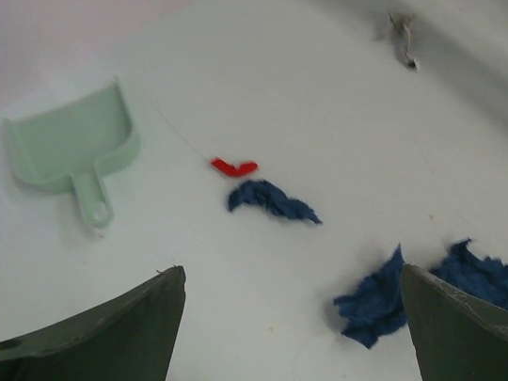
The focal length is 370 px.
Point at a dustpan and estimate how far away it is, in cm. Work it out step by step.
Location: (64, 148)
Opposite edges: (27, 183), (139, 143)
Size in pixels = √((139 - 27)² + (183 - 143)²) = 119 px
Real size ≈ 12.9 cm
Depth = focal length × real size / size in pixels = 370 × 12.9 / 119 = 40.1 cm
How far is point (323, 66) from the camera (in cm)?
48.7
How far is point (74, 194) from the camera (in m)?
0.414
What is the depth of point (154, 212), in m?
0.410
